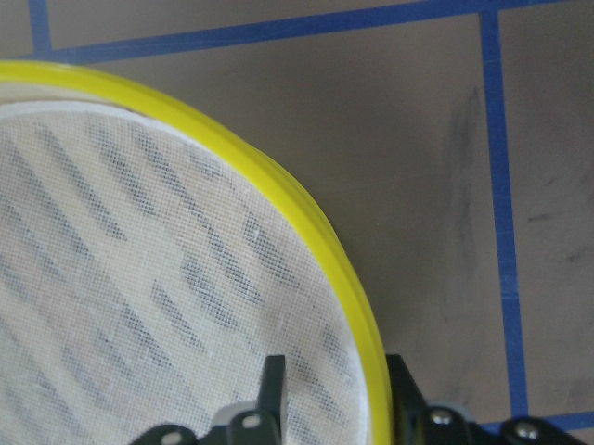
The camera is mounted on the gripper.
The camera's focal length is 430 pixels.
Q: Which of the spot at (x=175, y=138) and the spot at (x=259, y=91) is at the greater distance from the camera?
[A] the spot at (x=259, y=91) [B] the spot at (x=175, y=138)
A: A
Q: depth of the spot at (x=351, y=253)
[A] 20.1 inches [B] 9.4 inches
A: B
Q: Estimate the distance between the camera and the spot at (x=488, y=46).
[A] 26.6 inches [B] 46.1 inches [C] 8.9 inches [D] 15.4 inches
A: C
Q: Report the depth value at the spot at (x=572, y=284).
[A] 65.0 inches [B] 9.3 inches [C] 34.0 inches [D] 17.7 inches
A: B
